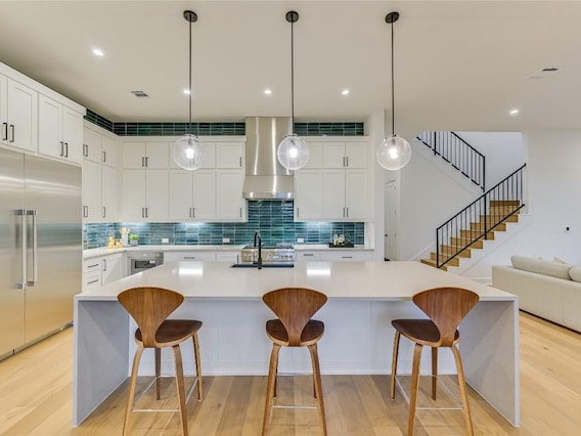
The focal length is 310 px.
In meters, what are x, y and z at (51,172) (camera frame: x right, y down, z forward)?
(-2.54, -0.48, 3.27)

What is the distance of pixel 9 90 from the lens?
9.37 feet

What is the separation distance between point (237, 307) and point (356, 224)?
3.20 metres

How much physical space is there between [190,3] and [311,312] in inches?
93.8

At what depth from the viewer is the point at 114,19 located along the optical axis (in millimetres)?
2503

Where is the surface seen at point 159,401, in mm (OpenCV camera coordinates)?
(-950, 1328, 2223)

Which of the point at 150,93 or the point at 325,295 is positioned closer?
the point at 325,295

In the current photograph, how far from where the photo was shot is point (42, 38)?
277 cm

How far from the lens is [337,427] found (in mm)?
1944

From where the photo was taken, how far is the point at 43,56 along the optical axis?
10.1 ft

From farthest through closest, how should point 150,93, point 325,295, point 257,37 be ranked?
point 150,93 → point 257,37 → point 325,295

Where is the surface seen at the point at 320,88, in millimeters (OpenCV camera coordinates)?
(376, -1609, 3831)

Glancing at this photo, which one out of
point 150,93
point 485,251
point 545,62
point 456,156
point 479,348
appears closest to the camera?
point 479,348

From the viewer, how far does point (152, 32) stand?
2.66 metres

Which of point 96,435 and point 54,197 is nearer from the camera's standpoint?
point 96,435

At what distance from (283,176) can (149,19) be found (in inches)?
110

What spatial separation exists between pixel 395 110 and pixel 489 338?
3.37 meters

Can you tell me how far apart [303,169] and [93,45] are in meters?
3.02

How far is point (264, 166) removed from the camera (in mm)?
4917

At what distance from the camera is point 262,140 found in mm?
4917

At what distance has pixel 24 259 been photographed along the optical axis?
291 centimetres

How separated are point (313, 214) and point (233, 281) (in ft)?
9.40

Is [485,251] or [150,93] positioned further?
[485,251]
